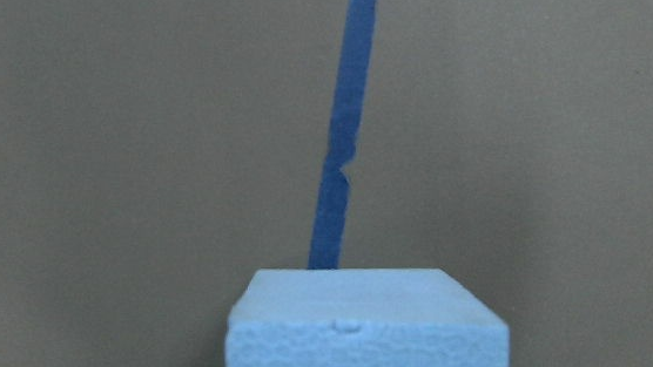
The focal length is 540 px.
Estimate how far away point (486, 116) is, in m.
0.18
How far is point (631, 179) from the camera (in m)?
0.18
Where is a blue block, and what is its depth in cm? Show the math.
Pixel: (305, 327)
Edges: (229, 328), (506, 328)
Size in the image = 506 - 229 = 277 px
Actual size ≈ 6.0 cm
Distance = focal length × actual size / size in the image = 540 × 6.0 / 277 = 11.7 cm
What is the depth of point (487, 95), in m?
0.18
